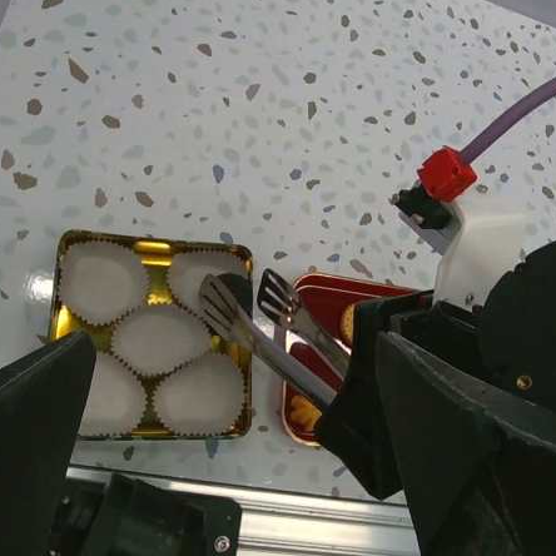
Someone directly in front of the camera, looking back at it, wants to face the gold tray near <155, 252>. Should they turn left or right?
right
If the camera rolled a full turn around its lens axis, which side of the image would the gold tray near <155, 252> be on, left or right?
left
